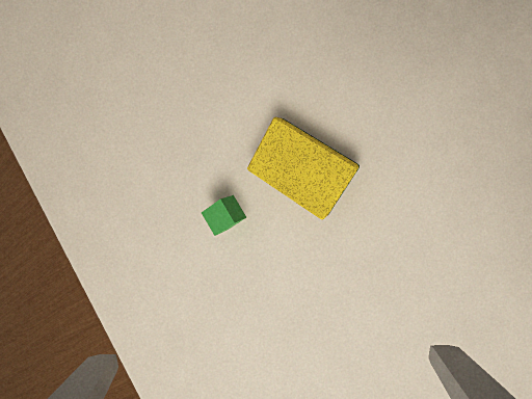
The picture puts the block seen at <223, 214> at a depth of 38.1 centimetres.
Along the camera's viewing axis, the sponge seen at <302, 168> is 34.6 centimetres out.
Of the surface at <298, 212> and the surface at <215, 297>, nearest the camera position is the surface at <298, 212>.
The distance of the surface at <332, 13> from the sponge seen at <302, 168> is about 15.5 centimetres.
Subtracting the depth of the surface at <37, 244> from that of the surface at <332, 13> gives -125.4 centimetres.
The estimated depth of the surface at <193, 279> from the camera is 45.1 centimetres.
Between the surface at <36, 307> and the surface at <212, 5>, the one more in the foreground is the surface at <212, 5>.
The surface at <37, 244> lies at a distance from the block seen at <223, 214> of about 159.9 centimetres.
